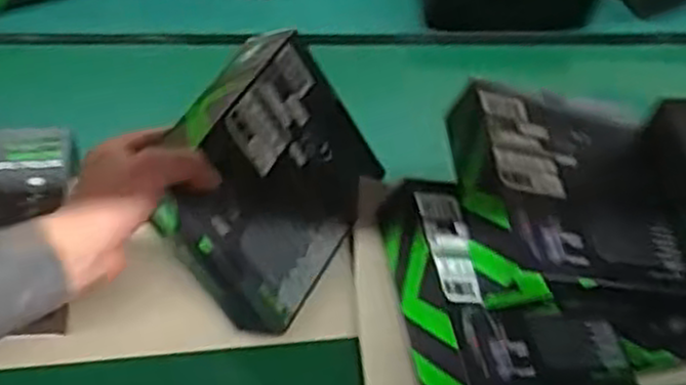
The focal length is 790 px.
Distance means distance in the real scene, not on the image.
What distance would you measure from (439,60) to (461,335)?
393mm

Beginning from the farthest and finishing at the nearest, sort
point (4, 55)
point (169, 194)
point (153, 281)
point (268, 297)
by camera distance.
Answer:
point (4, 55)
point (153, 281)
point (268, 297)
point (169, 194)

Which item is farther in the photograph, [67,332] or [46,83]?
[46,83]

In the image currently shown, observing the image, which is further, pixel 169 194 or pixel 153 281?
pixel 153 281

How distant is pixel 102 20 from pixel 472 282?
48.7 centimetres

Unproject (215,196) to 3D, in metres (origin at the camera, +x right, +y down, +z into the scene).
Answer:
(-0.088, 0.003, 0.538)

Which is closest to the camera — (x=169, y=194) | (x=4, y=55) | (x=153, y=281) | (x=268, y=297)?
(x=169, y=194)

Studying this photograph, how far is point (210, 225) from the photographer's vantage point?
1.768ft

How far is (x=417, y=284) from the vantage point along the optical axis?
61.3cm

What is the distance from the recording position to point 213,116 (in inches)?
21.83

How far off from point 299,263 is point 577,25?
458 mm

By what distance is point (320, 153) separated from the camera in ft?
2.05

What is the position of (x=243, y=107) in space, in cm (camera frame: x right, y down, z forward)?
(-7.3, -6.2, 56.9)

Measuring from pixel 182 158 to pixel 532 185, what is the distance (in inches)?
10.41

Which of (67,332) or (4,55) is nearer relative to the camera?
(67,332)

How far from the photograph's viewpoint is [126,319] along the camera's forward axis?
2.107 ft

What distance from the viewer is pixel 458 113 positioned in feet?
2.17

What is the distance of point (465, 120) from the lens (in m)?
0.66

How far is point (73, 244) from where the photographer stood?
47.0cm

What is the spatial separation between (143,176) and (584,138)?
0.37m

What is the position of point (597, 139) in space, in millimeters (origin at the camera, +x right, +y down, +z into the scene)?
(211, -44, 684)

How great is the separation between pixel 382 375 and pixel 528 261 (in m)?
0.15

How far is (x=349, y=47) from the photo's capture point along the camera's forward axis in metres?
0.87
